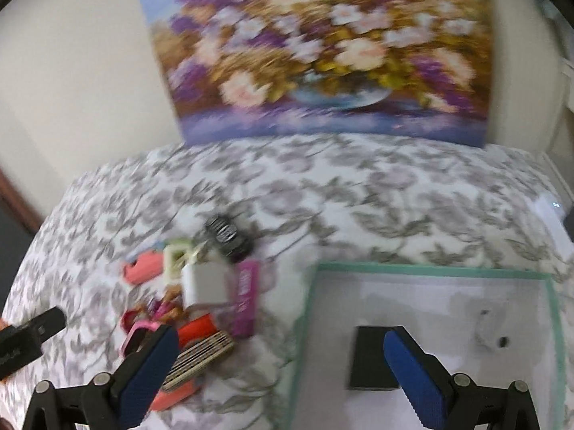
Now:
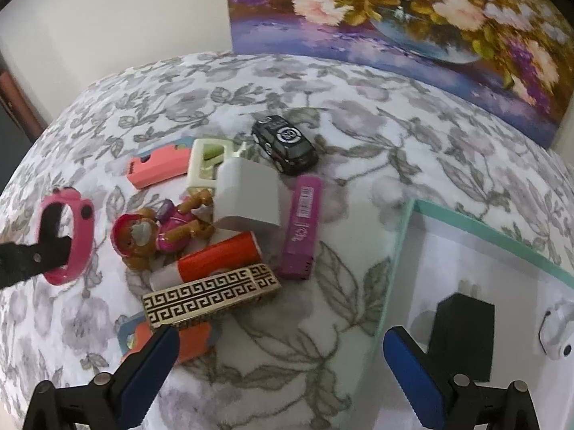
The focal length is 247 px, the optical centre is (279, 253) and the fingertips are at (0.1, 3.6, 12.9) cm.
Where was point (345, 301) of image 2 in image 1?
[280, 346]
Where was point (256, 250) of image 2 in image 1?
[214, 325]
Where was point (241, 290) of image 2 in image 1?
[208, 350]
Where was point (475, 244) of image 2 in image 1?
[385, 279]
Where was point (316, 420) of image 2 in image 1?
out of view
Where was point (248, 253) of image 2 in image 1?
[209, 327]
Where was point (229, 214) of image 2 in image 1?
[193, 303]
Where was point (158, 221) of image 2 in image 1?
[150, 312]
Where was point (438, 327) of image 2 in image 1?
[351, 352]
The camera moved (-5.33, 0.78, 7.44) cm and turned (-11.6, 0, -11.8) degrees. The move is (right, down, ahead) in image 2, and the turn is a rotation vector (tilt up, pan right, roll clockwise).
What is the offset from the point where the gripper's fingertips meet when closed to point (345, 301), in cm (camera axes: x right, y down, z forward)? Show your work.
Same point in image 1: (280, 346)
Lens distortion: small
Without the rotation = (280, 346) rotated by (11.6, 0, 11.8) degrees = (267, 291)
Shift in x = 267 - 345 = -78 px
Pixels from centre = 267 - 279 = -12 px
Depth = (focal length * move right - pixels from centre * move ahead) / shift = (247 * (-5.33) - (-12) * 7.44) / (-78) = (-1316.51 - (-89.28)) / (-78) = -1227.23 / (-78) = 15.7 cm
Right of the camera ~ 4.4 cm
Down from the camera ~ 3.2 cm
Offset = (right, down, depth) - fingertips = (4.4, 3.2, 15.7) - (0.1, 3.6, 12.9) = (4.3, -0.4, 2.8) cm
If I closed now, would that point be between the fingertips? no
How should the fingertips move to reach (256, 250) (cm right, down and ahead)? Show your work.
Same point in image 1: (214, 325)
Lens distortion: too large to triangulate
Depth by eye ~ 15.0 cm
Right of the camera = (x - centre x) * depth / focal length = (256 - 279) * 15.0 / 247 = -1.4 cm
Down from the camera = (y - centre y) * depth / focal length = (250 - 253) * 15.0 / 247 = -0.2 cm
Offset = (right, down, depth) - fingertips = (-1.4, -0.2, 15.0) - (0.1, 3.6, 12.9) = (-1.5, -3.8, 2.1) cm
If I closed now, would that point be between the fingertips? no
